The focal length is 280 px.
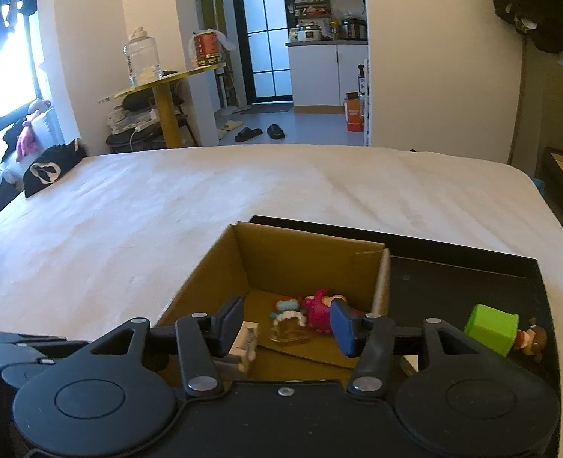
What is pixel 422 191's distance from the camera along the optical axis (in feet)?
1.576

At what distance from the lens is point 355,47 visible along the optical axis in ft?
6.892

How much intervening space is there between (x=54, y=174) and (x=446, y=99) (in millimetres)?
1911

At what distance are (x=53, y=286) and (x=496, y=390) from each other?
22.16 inches

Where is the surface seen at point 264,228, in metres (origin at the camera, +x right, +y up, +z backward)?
(-0.016, 0.001, -0.262)

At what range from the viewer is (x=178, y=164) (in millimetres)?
720

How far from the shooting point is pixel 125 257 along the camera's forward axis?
41.2cm

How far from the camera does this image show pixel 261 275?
300 millimetres

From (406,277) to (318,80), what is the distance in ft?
8.487

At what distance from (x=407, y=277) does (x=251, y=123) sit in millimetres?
2504

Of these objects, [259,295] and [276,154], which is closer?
[259,295]

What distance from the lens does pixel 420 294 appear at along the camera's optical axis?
29.0 centimetres

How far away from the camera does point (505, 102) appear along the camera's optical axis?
3.497ft

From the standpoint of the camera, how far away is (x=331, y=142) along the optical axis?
1.942 meters

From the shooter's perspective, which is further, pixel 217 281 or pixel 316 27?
pixel 316 27

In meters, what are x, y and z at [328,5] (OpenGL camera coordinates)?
(0.466, 2.313, -2.190)

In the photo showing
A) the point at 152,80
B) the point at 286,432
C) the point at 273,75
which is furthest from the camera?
the point at 273,75

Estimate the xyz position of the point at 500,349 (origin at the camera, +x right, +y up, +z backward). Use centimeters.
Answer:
(20.6, -11.2, -18.5)

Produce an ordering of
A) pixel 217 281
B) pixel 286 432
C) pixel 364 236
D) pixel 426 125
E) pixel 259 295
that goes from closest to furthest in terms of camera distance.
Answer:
pixel 286 432 → pixel 217 281 → pixel 259 295 → pixel 364 236 → pixel 426 125

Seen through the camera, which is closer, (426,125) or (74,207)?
(74,207)

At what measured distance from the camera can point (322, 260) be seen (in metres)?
0.256

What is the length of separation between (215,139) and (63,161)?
1.212 metres

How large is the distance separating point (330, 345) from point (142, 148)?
148.9 cm
